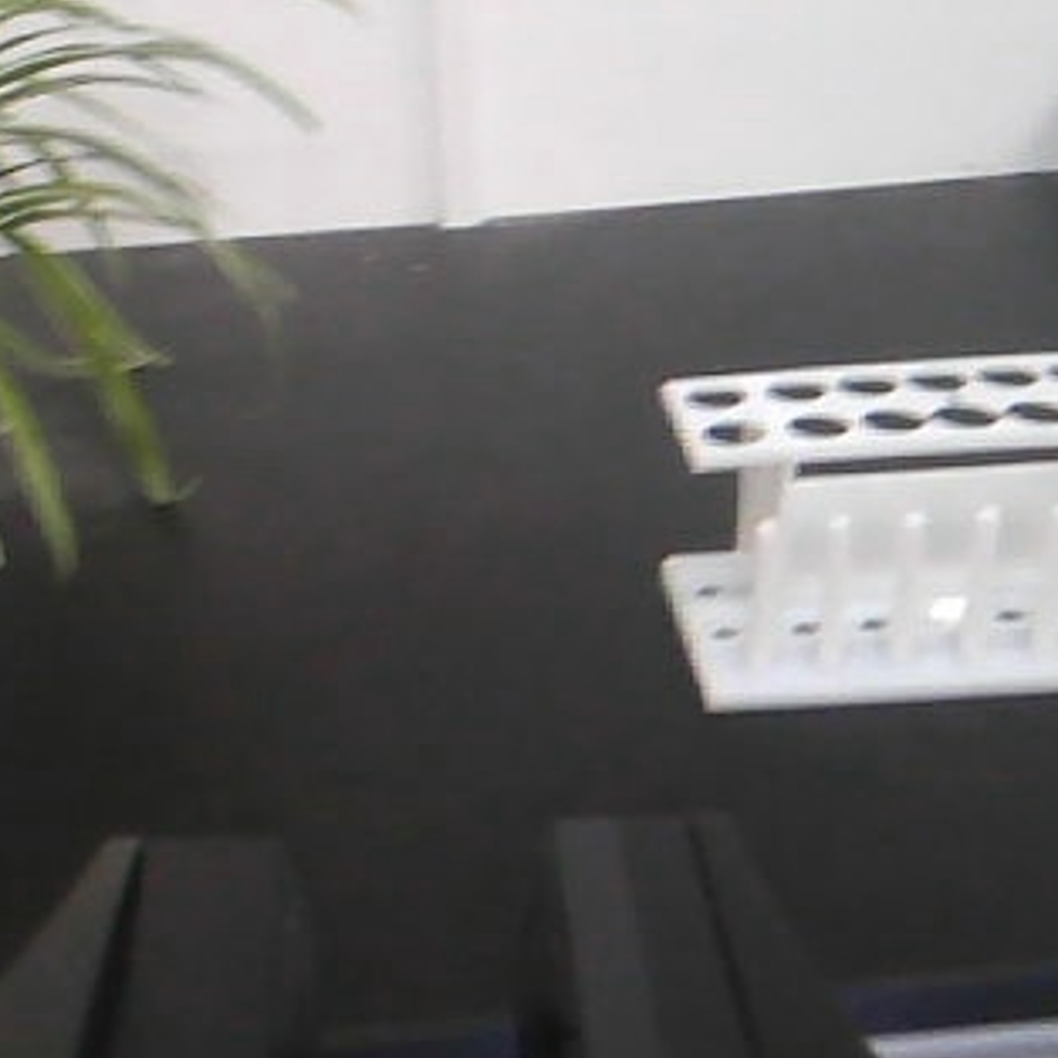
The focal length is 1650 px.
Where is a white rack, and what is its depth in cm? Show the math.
Position in the image: (954, 539)
Edges: (966, 360), (986, 695)
Size in pixels = √((986 - 966)² + (695 - 360)²) = 336 px
True size ≈ 13.4 cm
Distance = focal length × true size / size in pixels = 1650 × 13.4 / 336 = 65.8 cm
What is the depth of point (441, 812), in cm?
58.6
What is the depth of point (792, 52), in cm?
110.7
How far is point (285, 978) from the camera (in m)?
0.10
